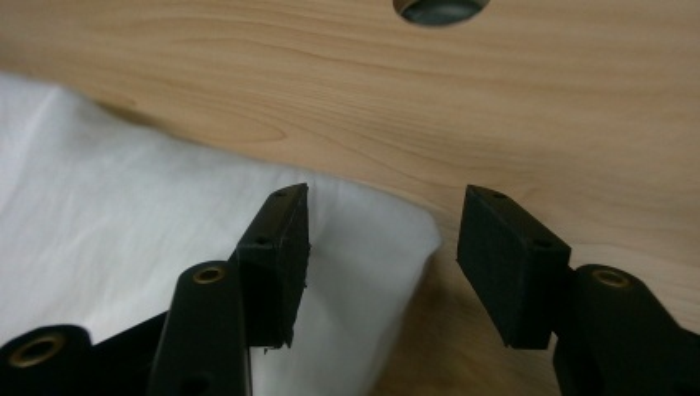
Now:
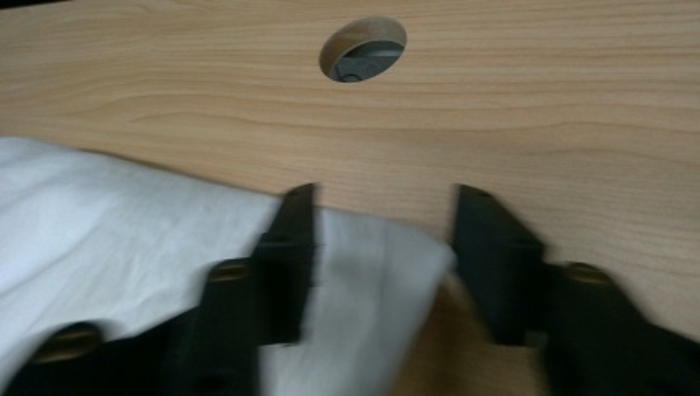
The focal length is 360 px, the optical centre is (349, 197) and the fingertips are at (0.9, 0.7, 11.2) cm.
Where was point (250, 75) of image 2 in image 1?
[312, 8]
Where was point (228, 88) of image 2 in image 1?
[287, 19]
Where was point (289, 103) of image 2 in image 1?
[359, 41]
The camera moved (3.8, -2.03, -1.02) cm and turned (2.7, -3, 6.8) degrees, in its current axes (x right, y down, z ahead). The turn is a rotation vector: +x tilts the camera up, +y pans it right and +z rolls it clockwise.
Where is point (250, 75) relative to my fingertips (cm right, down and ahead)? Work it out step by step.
In image 1: (312, 8)
Lens distortion: small
Corrected for the turn = (312, 8) rotated by (-2.7, 3, -6.8) degrees = (311, 34)
Shift in x = 311 − 250 = 61 px
Pixels from centre = 311 − 349 = -38 px
Depth = (focal length × move right − pixels from centre × move ahead) ÷ shift = (360 × 3.8 − (-38) × (-1.02)) ÷ 61 = (1368 − 38.76) ÷ 61 = 1329.24 ÷ 61 = 21.8 cm
Right of the camera = (x − centre x) × depth ÷ focal length = (250 − 349) × 21.8 ÷ 360 = -6.0 cm
Down from the camera = (y − centre y) × depth ÷ focal length = (75 − 197) × 21.8 ÷ 360 = -7.4 cm
Offset = (right, down, depth) − fingertips = (-6.0, -7.4, 21.8) − (0.9, 0.7, 11.2) = (-6.9, -8.1, 10.6) cm
Between the fingers? no
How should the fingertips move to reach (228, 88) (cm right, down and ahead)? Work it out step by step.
In image 1: (287, 19)
Lens distortion: small
Corrected for the turn = (287, 19) rotated by (-2.7, 3, -6.8) degrees = (288, 48)
Shift in x = 288 − 228 = 60 px
Pixels from centre = 288 − 349 = -61 px
Depth = (focal length × move right − pixels from centre × move ahead) ÷ shift = (360 × 3.8 − (-61) × (-1.02)) ÷ 60 = (1368 − 62.22) ÷ 60 = 1305.78 ÷ 60 = 21.8 cm
Right of the camera = (x − centre x) × depth ÷ focal length = (228 − 349) × 21.8 ÷ 360 = -7.3 cm
Down from the camera = (y − centre y) × depth ÷ focal length = (88 − 197) × 21.8 ÷ 360 = -6.6 cm
Offset = (right, down, depth) − fingertips = (-7.3, -6.6, 21.8) − (0.9, 0.7, 11.2) = (-8.2, -7.3, 10.6) cm
Between the fingers? no
